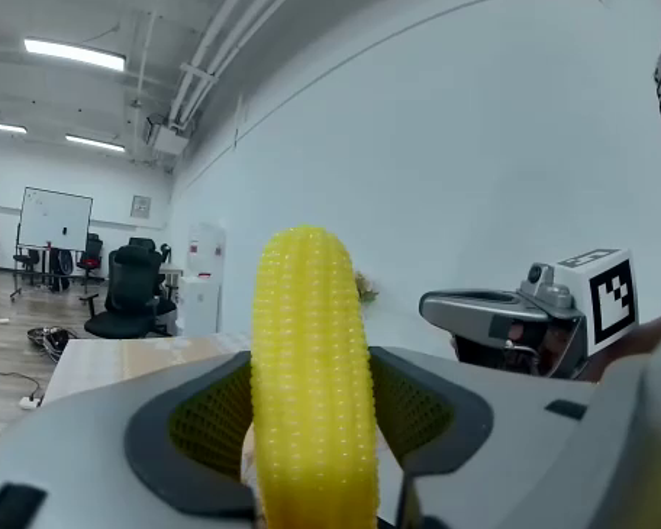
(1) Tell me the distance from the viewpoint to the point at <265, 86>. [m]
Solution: 1.50 m
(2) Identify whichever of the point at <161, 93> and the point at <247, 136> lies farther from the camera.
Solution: the point at <161, 93>
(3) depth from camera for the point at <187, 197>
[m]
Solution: 2.99 m
